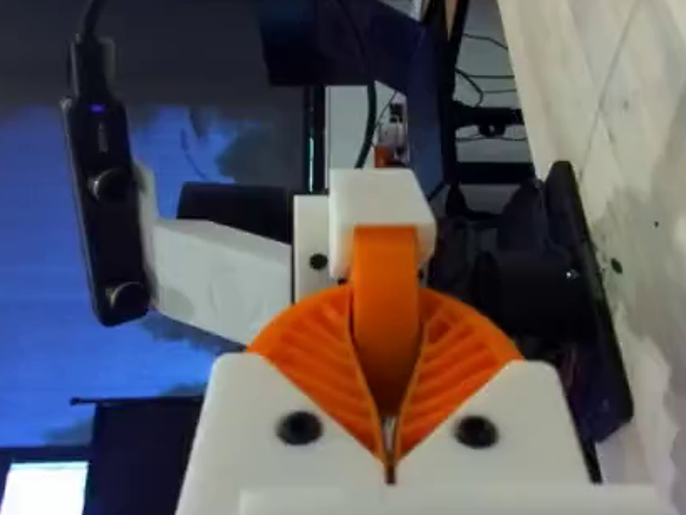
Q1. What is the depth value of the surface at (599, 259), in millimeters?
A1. Around 403 mm.

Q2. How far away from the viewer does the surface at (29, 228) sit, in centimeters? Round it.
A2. Depth: 247 cm.

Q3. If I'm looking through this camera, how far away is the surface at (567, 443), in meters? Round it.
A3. 0.11 m.

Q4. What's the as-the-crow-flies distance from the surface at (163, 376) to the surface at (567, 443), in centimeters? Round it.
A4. Looks like 228 cm.

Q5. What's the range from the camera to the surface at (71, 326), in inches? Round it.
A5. I'd estimate 91 in.

